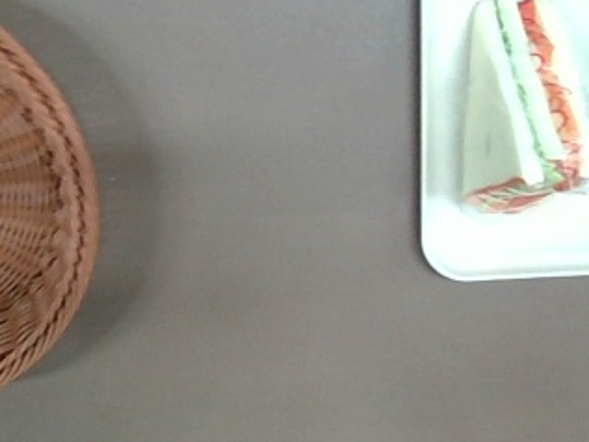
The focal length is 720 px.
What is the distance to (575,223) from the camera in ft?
1.756

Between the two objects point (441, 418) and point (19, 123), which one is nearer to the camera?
point (19, 123)

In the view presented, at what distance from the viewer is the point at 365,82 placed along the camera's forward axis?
504mm

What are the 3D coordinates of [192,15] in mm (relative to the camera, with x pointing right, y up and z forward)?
(-70, 141, 486)

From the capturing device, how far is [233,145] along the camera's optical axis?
510 mm

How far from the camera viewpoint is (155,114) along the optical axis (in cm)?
50.2

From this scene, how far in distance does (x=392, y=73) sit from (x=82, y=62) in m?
0.216

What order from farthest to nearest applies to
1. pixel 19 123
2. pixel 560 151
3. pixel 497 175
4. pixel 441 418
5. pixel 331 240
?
1. pixel 441 418
2. pixel 331 240
3. pixel 19 123
4. pixel 497 175
5. pixel 560 151

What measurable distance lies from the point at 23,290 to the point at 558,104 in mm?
383

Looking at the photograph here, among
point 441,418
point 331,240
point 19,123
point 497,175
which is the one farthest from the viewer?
point 441,418

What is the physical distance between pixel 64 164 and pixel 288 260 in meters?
0.177

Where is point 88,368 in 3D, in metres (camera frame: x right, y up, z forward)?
(-0.159, -0.113, 0.547)

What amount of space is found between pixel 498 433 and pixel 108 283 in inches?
12.68

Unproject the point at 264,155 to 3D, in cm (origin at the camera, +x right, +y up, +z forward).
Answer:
(-2.2, 4.7, 51.3)

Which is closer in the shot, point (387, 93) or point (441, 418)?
point (387, 93)

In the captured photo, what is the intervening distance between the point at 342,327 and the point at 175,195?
6.28 inches

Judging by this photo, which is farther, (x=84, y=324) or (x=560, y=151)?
(x=84, y=324)

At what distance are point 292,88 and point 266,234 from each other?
0.108 meters

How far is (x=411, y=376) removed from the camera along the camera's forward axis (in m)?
0.561

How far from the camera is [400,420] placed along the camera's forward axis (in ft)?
1.870

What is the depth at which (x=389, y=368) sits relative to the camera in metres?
0.559

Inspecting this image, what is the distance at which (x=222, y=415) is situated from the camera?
0.563 metres

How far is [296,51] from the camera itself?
1.627 feet
